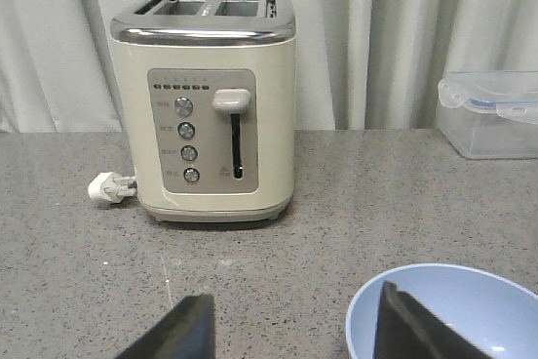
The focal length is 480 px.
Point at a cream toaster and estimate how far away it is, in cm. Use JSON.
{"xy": [206, 68], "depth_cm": 36.7}
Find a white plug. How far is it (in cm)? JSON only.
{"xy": [110, 187], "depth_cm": 47.7}
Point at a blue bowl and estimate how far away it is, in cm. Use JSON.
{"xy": [515, 327], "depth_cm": 30.8}
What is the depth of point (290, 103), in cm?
41.2
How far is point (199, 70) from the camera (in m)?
0.367
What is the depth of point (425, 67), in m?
0.667
